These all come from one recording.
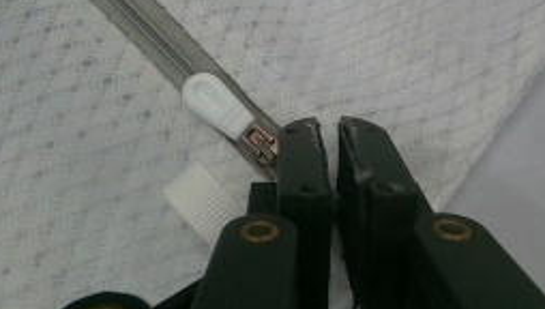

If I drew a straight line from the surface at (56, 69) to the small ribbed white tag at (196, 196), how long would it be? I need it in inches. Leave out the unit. 2.3
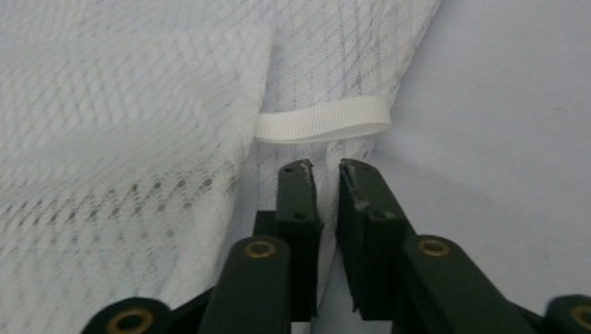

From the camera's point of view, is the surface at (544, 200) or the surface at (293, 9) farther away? surface at (293, 9)
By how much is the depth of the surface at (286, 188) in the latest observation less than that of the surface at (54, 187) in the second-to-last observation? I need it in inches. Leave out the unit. 1.1
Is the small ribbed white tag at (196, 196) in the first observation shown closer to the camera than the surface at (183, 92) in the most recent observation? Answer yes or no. yes
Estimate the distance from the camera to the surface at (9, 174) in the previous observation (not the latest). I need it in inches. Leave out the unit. 4.7
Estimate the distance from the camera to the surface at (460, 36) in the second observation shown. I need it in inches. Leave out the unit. 5.1
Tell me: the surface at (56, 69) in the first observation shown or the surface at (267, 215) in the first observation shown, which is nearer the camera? surface at (267, 215) in the first observation shown
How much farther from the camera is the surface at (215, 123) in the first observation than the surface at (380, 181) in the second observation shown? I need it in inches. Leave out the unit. 0.8
